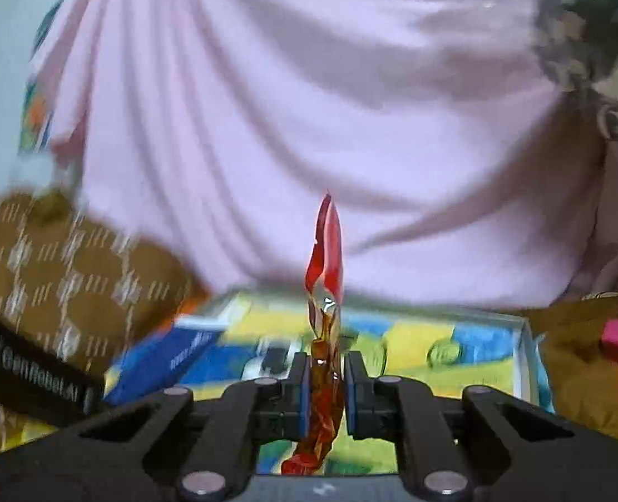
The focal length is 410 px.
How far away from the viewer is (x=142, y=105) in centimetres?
53.7

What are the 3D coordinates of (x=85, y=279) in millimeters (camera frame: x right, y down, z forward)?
(-244, 30, 404)

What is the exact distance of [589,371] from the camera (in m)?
0.257

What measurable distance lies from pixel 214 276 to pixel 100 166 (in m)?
0.268

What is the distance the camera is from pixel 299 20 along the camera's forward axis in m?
0.503

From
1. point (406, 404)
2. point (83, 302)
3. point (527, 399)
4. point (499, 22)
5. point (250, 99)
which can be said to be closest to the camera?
point (406, 404)

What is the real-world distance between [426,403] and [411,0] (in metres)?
0.566

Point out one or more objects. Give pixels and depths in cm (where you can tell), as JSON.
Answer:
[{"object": "tray", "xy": [525, 350], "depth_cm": 34.0}, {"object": "red snack packet", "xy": [325, 261]}]

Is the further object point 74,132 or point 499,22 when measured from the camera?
point 74,132

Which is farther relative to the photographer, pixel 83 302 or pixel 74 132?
pixel 74 132

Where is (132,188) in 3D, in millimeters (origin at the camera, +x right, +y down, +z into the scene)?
(-265, -95, 575)

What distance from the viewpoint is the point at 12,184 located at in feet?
2.583

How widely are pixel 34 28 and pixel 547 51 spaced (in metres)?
1.054

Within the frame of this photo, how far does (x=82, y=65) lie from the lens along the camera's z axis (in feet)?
1.956

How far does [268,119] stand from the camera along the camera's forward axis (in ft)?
1.737

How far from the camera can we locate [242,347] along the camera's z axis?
0.431 meters

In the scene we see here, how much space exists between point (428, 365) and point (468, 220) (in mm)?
191

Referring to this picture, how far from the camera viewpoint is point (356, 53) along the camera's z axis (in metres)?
0.491
